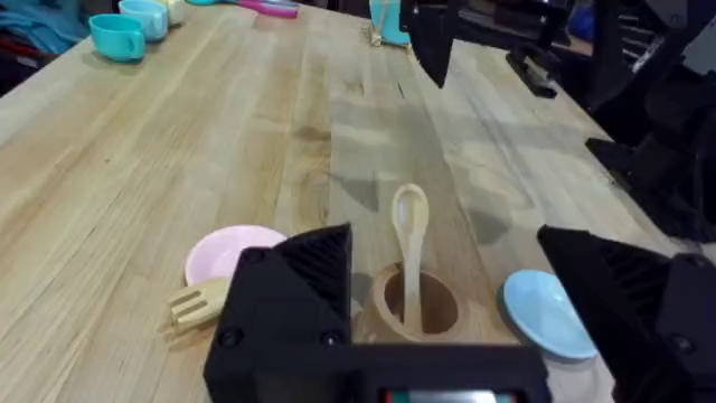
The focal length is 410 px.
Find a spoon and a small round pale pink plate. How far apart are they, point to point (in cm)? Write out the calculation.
Spoon: pixel (411, 207), depth ≈ 24.2 cm
Small round pale pink plate: pixel (213, 259), depth ≈ 28.5 cm
Difference in the image plane ≈ 13.8 cm
Depth difference = 28.5 - 24.2 = 4.3 cm
Straight-line distance = √(difference in the image plane² + depth difference²) = √(13.8² + 4.3²) = 14.5 cm
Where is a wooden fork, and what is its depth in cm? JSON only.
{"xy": [197, 301], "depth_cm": 24.5}
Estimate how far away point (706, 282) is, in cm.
12.3
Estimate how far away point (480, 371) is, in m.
0.087
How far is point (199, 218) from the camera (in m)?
0.320
